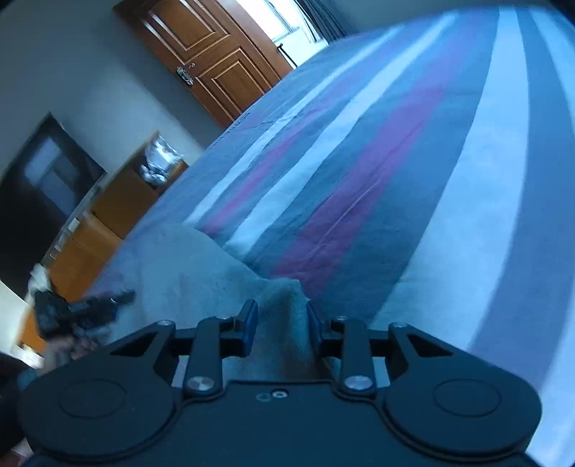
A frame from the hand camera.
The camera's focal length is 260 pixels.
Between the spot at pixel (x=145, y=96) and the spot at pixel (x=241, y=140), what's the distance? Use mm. roughly 1663 mm
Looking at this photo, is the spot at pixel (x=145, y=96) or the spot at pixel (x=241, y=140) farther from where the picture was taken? the spot at pixel (x=145, y=96)
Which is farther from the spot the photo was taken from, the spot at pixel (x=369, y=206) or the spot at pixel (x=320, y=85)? the spot at pixel (x=320, y=85)
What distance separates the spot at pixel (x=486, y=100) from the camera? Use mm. roughly 198 mm
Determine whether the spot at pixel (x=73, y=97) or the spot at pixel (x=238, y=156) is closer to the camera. the spot at pixel (x=238, y=156)
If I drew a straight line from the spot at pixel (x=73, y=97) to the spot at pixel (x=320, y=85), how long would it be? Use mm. roughly 1951 mm
